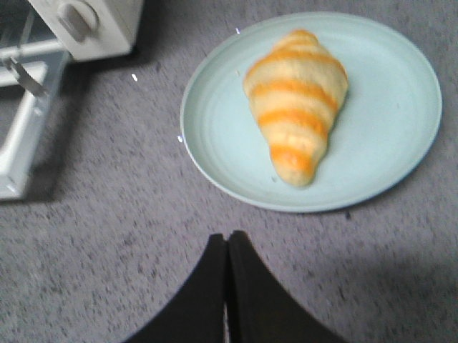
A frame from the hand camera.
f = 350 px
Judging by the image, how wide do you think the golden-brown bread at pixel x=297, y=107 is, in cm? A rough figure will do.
8 centimetres.

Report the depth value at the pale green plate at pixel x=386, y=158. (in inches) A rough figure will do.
10 inches.

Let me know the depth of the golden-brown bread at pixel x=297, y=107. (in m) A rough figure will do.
0.26 metres.

